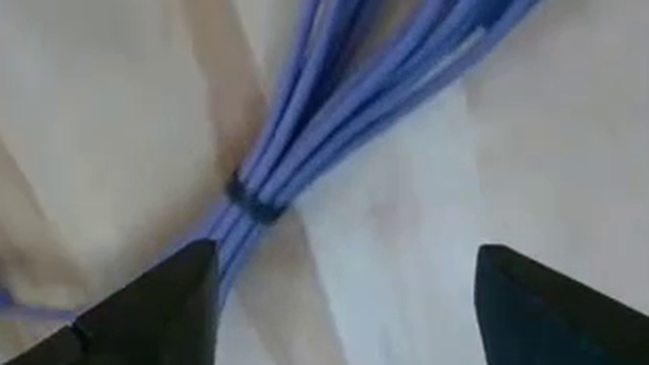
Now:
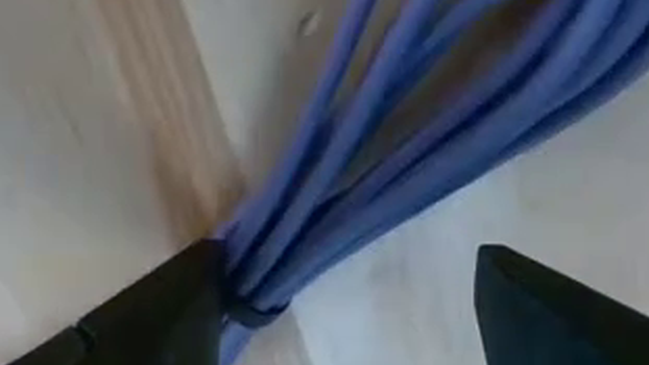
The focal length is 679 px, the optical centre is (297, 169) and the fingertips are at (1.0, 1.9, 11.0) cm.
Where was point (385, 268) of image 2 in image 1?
[380, 207]
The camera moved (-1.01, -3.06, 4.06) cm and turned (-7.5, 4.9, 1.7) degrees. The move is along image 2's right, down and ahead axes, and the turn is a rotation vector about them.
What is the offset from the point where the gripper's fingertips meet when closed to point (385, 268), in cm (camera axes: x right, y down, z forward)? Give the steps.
In image 1: (380, 207)
Lens distortion: small
Without the rotation = (380, 207) rotated by (7.5, -4.9, -1.7) degrees = (321, 116)
Disparity in y = 116 − 268 = -152 px
Pixels from centre = 116 − 169 = -53 px
Depth = (focal length × move down − pixels from centre × move ahead) ÷ disparity = (679 × (-3.06) − (-53) × 4.06) ÷ (-152) = (-2077.74 − (-215.18)) ÷ (-152) = -1862.56 ÷ (-152) = 12.3 cm
Right of the camera = (x − centre x) × depth ÷ focal length = (385 − 297) × 12.3 ÷ 679 = 1.6 cm
Down from the camera = (y − centre y) × depth ÷ focal length = (268 − 169) × 12.3 ÷ 679 = 1.8 cm
From the fingertips = (right, down, depth) − fingertips = (1.6, 1.8, 12.3) − (1.0, 1.9, 11.0) = (0.6, -0.1, 1.3) cm
Between the fingers? maybe
